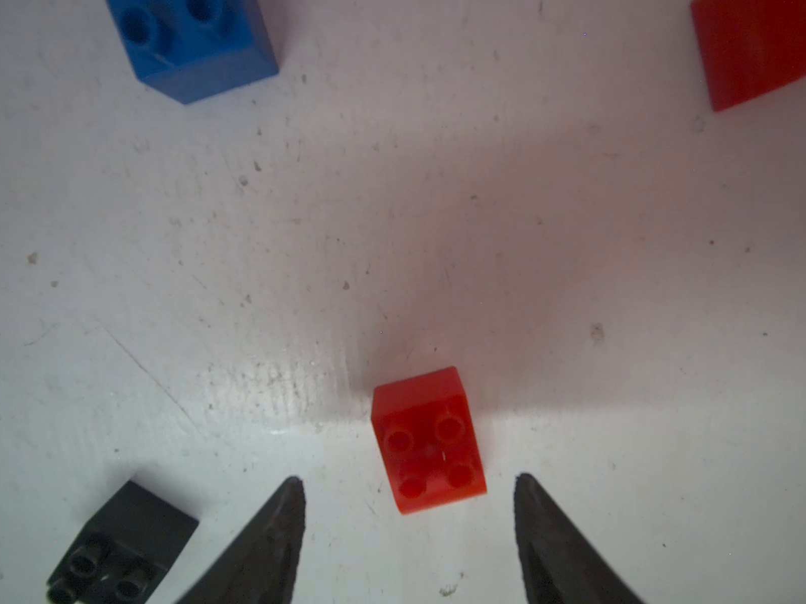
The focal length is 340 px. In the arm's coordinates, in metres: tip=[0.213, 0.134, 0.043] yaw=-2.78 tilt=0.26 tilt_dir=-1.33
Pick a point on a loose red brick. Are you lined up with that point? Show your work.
Loose red brick: at (426, 439)
Spot straight below the gripper: (414, 459)
Offset right in the picture ≈ 0.003 m
Offset up in the picture ≈ 0.006 m
Picture right, in the arm's axes = (cos(yaw), sin(yaw)) = (cos(-2.78), sin(-2.78)) = (-0.935, -0.354)
Picture up, in the arm's axes = (-sin(yaw), cos(yaw)) = (0.354, -0.935)
Move = offset right · picture right + offset up · picture up = 0.003 · (-0.935, -0.354) + 0.006 · (0.354, -0.935) = (-0.001, -0.007) m
Target = tip + move = (0.213, 0.134) + (-0.001, -0.007) = (0.212, 0.127) m
Length of the move = √((-0.001)² + (-0.007)²) = 0.007 m
Lined up (within 0.02 m)? 0.007 < 0.02, so yes
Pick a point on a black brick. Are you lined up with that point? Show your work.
Black brick: at (122, 544)
Spot straight below the gripper: (414, 459)
Offset right in the picture ≈ -0.101 m
Offset up in the picture ≈ -0.033 m
Picture right, in the arm's axes = (cos(yaw), sin(yaw)) = (cos(-2.78), sin(-2.78)) = (-0.935, -0.354)
Picture up, in the arm's axes = (-sin(yaw), cos(yaw)) = (0.354, -0.935)
Move = offset right · picture right + offset up · picture up = -0.101 · (-0.935, -0.354) + (-0.033) · (0.354, -0.935) = (0.083, 0.067) m
Target = tip + move = (0.213, 0.134) + (0.083, 0.067) = (0.296, 0.201) m
Length of the move = √(0.083² + 0.067²) = 0.107 m
Lined up (within 0.02 m)? 0.107 ≥ 0.02, so no
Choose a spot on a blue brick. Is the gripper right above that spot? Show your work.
Blue brick: at (195, 47)
Spot straight below the gripper: (414, 459)
Offset right in the picture ≈ -0.058 m
Offset up in the picture ≈ 0.111 m
Picture right, in the arm's axes = (cos(yaw), sin(yaw)) = (cos(-2.78), sin(-2.78)) = (-0.935, -0.354)
Picture up, in the arm's axes = (-sin(yaw), cos(yaw)) = (0.354, -0.935)
Move = offset right · picture right + offset up · picture up = -0.058 · (-0.935, -0.354) + 0.111 · (0.354, -0.935) = (0.094, -0.083) m
Target = tip + move = (0.213, 0.134) + (0.094, -0.083) = (0.307, 0.051) m
Length of the move = √(0.094² + (-0.083)²) = 0.125 m
Lined up (within 0.02 m)? 0.125 ≥ 0.02, so no
